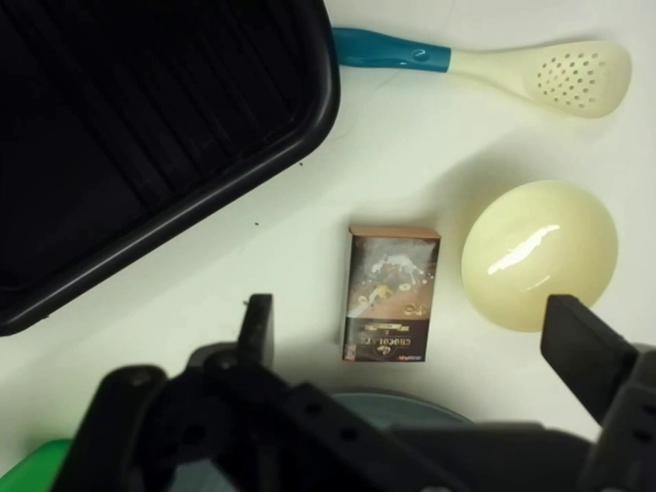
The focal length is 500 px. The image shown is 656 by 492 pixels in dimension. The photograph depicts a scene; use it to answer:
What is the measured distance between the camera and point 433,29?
25.5cm

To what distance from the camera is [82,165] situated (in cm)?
26.0

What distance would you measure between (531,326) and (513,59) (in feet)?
0.471

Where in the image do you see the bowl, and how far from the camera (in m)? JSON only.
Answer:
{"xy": [540, 252], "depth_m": 0.286}

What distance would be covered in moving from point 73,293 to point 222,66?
139mm

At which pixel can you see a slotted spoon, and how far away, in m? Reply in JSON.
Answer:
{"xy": [390, 52], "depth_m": 0.246}

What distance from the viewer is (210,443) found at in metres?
0.115

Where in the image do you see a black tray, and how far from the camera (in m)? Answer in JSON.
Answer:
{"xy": [177, 225], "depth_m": 0.247}

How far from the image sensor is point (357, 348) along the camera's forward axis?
27.9 centimetres

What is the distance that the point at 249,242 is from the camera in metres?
0.279

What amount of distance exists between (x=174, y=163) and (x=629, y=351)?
0.218 metres

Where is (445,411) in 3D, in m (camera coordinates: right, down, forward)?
(0.069, 0.097, 0.297)

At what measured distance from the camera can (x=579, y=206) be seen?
26.1 cm

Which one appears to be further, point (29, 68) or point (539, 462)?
point (29, 68)

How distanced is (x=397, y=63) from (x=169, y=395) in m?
0.199

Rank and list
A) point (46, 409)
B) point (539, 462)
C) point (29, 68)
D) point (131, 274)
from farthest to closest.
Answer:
point (46, 409) → point (131, 274) → point (29, 68) → point (539, 462)

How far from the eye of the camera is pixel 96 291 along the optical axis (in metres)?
0.280

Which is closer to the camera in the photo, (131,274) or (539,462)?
(539,462)

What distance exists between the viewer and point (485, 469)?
0.285ft

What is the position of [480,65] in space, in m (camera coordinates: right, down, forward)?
(0.076, -0.091, 0.256)
